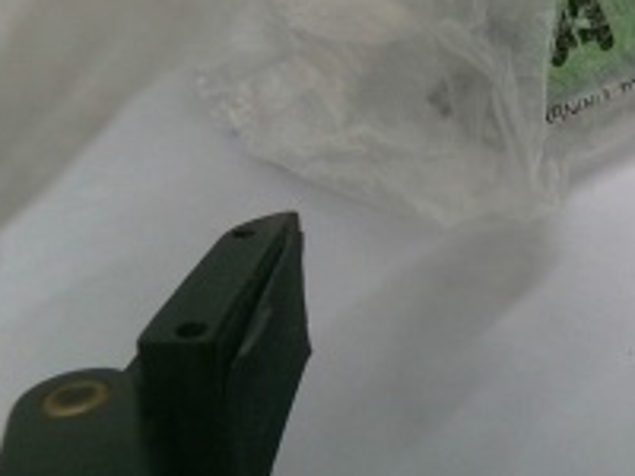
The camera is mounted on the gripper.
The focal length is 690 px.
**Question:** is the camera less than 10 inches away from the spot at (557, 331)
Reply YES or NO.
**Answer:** YES

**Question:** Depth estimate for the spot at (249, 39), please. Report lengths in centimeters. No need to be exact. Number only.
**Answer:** 16

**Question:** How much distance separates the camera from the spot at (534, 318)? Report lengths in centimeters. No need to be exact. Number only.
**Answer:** 14

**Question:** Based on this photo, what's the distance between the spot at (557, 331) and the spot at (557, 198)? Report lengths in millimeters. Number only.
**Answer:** 31

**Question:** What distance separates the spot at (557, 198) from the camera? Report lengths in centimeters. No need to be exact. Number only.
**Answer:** 15

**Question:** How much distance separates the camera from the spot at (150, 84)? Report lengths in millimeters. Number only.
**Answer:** 170

